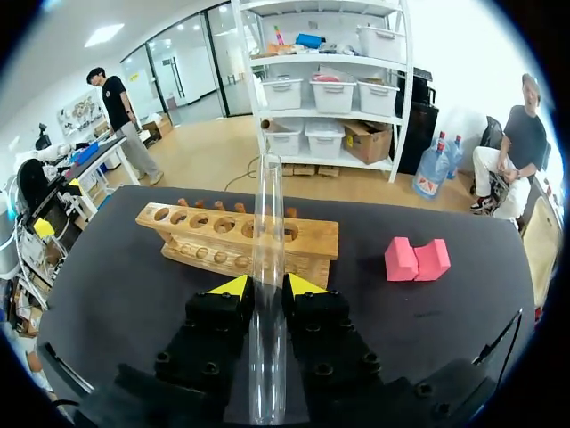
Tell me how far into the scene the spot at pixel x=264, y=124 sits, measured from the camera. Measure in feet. 4.4
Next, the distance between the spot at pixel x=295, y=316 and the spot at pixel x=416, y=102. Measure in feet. 5.7
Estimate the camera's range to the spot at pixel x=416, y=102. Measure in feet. 3.3
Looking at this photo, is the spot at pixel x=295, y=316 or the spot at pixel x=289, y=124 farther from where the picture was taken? spot at pixel x=289, y=124
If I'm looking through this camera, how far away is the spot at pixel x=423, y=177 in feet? 3.8
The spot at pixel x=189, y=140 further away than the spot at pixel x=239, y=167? Yes
